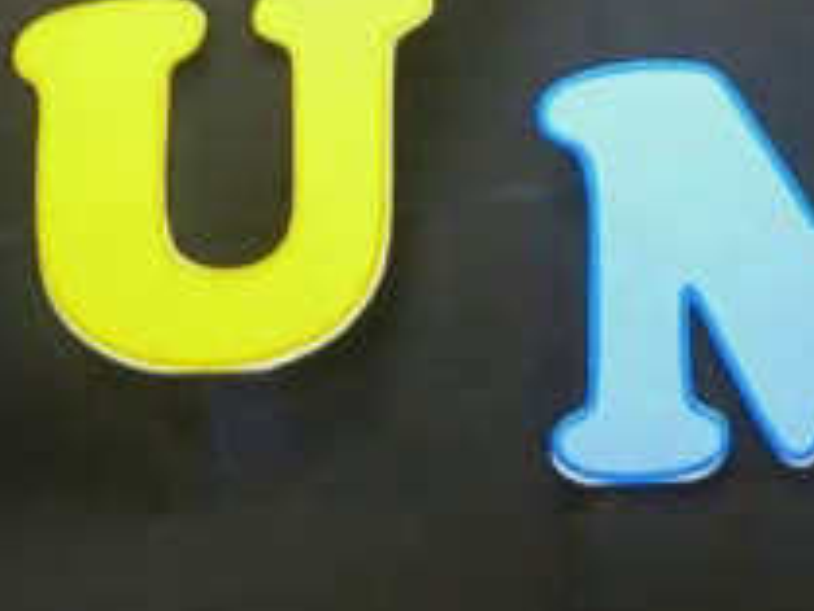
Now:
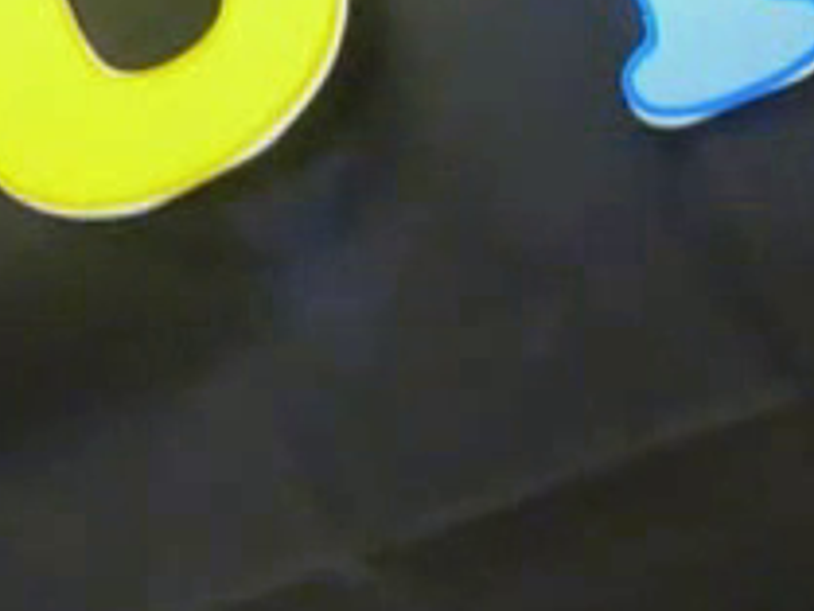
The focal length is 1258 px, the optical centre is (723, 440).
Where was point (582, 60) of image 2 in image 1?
[531, 402]
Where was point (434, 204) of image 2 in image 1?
[379, 462]
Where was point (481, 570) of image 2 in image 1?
out of view
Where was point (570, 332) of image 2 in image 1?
[438, 595]
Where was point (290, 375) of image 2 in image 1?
[211, 544]
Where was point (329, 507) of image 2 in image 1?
out of view
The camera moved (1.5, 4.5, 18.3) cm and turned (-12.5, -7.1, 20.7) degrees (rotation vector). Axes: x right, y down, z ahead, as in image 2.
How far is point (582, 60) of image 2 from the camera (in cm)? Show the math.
Same point in image 1: (531, 402)
Lens distortion: too large to triangulate
Estimated depth ≈ 62.2 cm
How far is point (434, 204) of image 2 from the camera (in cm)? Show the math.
Same point in image 1: (379, 462)
Lens distortion: too large to triangulate
Estimated depth ≈ 65.6 cm
